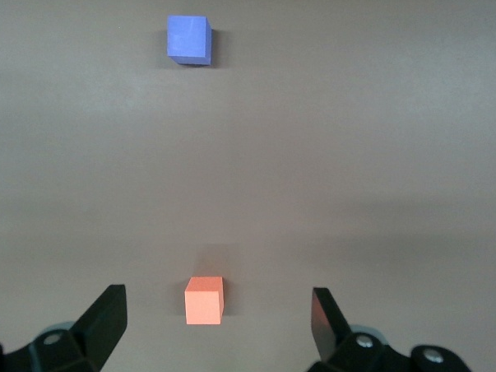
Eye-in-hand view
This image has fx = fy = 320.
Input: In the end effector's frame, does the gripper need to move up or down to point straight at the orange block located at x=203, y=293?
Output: Down
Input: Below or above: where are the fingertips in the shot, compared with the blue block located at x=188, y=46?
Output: Below
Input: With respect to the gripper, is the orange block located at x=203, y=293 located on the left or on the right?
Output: Left
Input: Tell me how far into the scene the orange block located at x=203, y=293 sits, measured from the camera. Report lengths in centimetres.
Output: Approx. 54.9 centimeters
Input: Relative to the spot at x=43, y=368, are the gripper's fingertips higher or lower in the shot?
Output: Higher
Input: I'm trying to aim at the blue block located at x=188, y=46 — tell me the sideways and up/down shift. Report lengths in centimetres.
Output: Left 6.9 centimeters / up 22.1 centimeters
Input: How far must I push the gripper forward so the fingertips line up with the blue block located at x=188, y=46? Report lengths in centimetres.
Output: Approx. 35.0 centimeters
